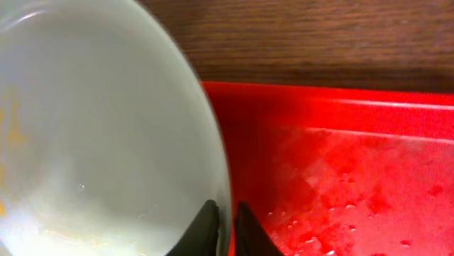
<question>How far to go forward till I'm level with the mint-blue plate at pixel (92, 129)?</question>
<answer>3.0 centimetres</answer>
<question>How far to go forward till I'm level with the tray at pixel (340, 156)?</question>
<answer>1.5 centimetres</answer>
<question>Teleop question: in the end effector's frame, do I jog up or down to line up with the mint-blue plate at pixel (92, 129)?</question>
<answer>Up</answer>
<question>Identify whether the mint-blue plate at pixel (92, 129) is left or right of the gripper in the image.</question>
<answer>Left</answer>
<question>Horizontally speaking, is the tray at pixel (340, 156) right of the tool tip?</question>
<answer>Yes</answer>
